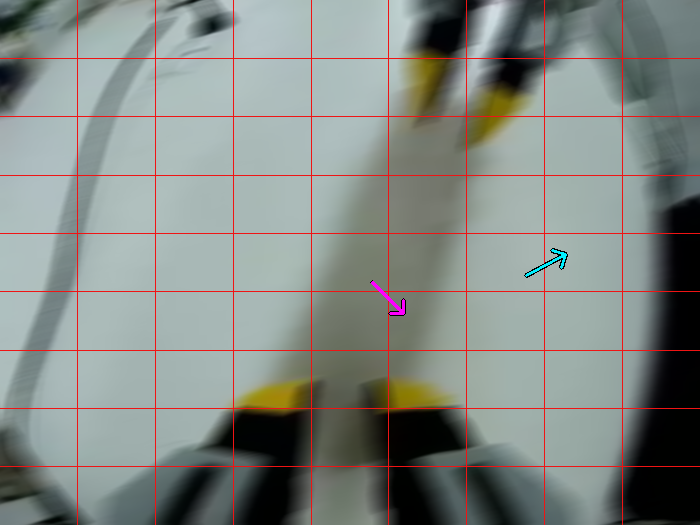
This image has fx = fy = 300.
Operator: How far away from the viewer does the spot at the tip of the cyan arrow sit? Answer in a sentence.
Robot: The spot at the tip of the cyan arrow sits about 18 cm away.
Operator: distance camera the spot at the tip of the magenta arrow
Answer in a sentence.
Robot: It's roughly 16 cm from the lens.
